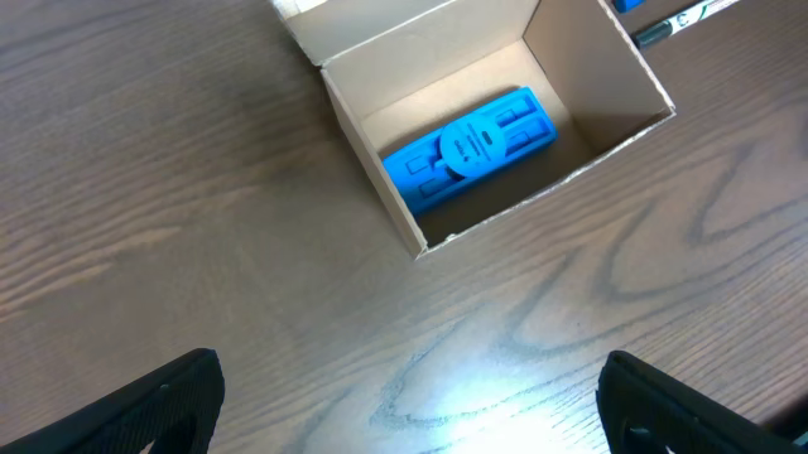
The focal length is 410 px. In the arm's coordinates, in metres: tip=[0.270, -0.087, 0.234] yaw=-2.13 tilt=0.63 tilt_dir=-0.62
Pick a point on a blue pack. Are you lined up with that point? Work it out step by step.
Blue pack: at (506, 130)
Going straight down, the gripper lands at: (392, 320)
Error right in the picture ~ 0.092 m
Error up in the picture ~ 0.155 m
Picture right, in the arm's axes = (cos(yaw), sin(yaw)) = (cos(-2.13), sin(-2.13)) = (-0.531, -0.848)
Picture up, in the arm's axes = (-sin(yaw), cos(yaw)) = (0.848, -0.531)
Move = error right * picture right + error up * picture up = 0.092 * (-0.531, -0.848) + 0.155 * (0.848, -0.531) = (0.083, -0.160) m
Goal = tip + move = (0.270, -0.087) + (0.083, -0.160) = (0.353, -0.247) m
Distance to move = sqrt(0.083**2 + (-0.160)**2) = 0.180 m
Lined up (within 0.02 m)? 0.180 >= 0.02, so no
